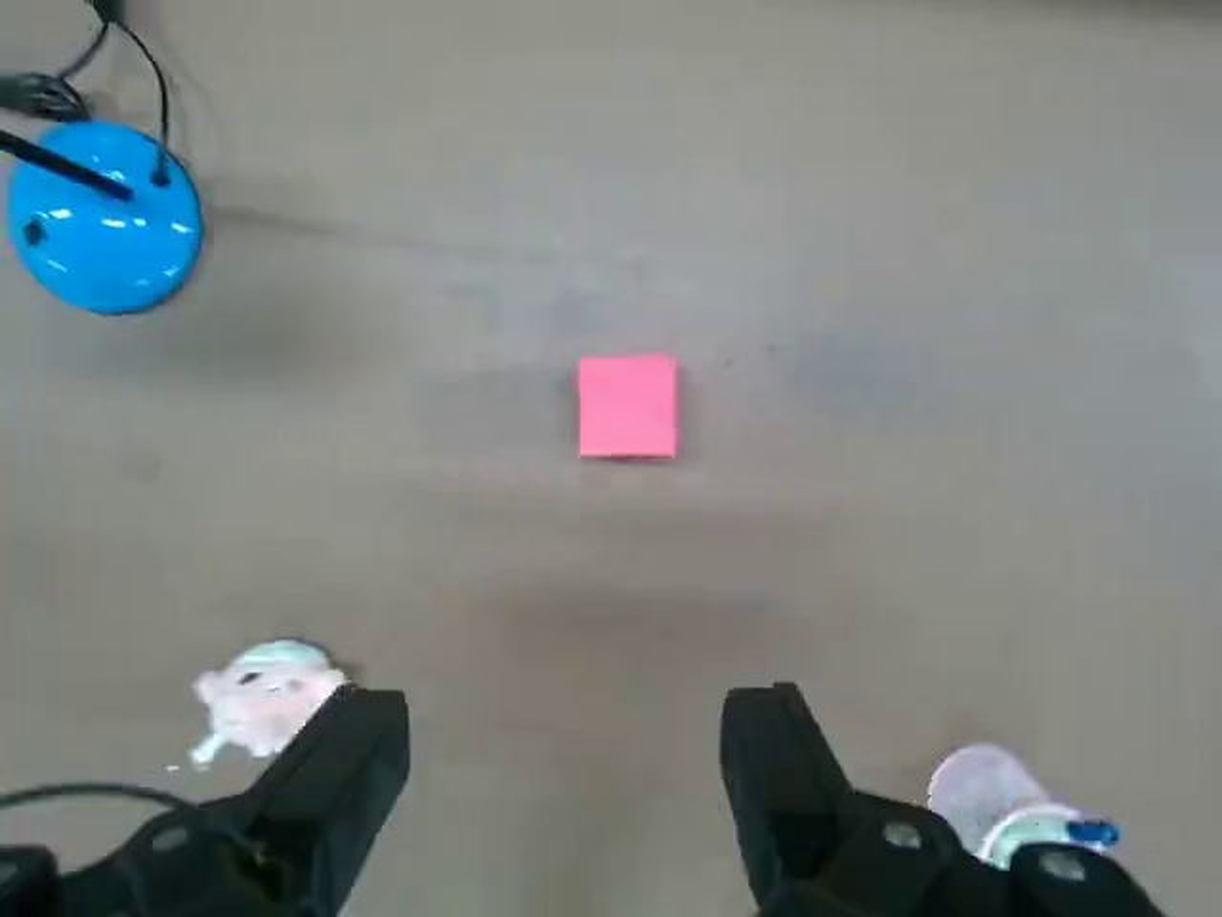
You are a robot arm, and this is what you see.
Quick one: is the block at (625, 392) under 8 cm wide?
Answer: yes
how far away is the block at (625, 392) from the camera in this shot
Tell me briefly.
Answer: Close to 46.5 cm.
